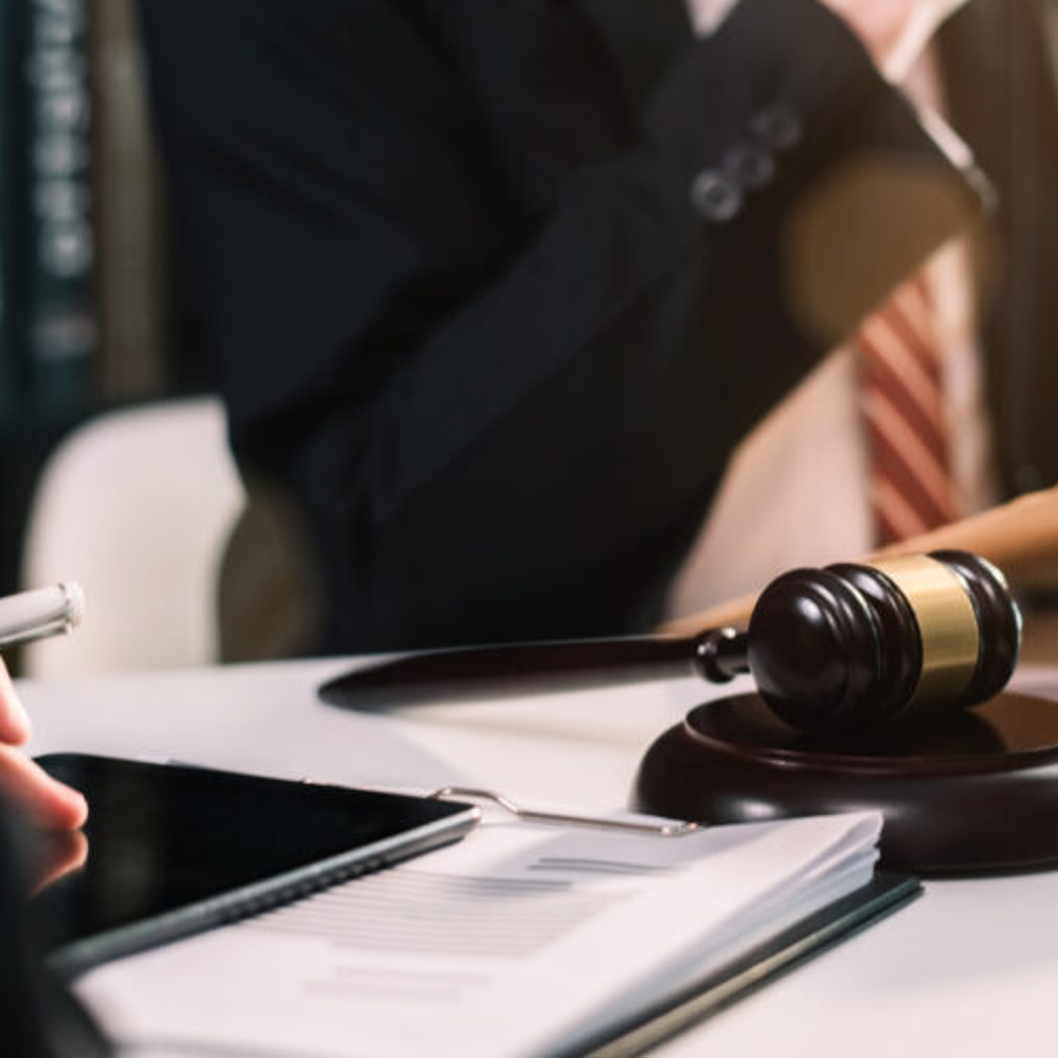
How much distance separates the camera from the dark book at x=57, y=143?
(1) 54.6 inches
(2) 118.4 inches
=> (1)
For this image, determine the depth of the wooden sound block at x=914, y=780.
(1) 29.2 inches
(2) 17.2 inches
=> (1)
